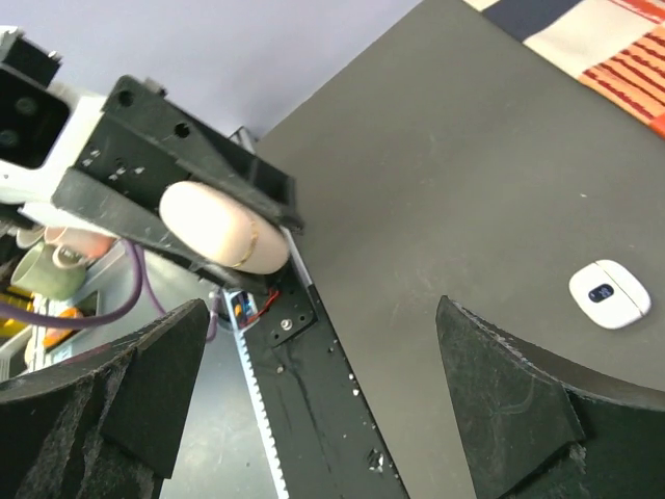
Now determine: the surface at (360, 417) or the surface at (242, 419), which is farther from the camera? surface at (242, 419)
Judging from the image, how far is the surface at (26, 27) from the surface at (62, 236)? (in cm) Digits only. 35.2
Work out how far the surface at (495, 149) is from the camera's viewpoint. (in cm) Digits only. 45.0
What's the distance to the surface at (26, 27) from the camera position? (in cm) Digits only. 50.5
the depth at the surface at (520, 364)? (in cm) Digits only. 8.8
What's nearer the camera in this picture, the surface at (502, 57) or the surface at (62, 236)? surface at (502, 57)
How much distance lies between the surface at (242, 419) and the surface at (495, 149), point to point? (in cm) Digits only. 42.4
